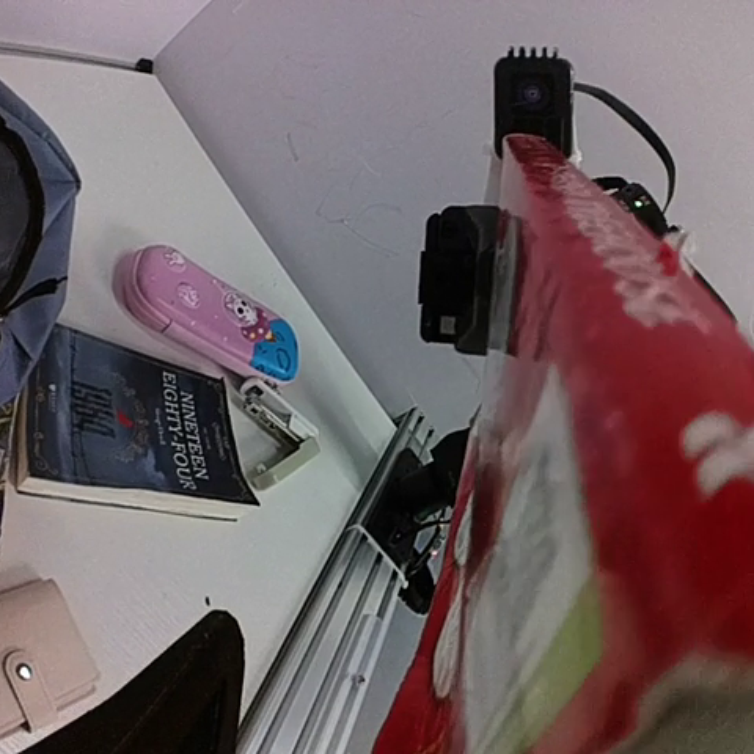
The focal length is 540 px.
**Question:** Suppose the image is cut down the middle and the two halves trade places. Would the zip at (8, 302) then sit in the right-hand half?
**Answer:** yes

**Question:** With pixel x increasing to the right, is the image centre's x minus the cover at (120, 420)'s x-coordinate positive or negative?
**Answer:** positive

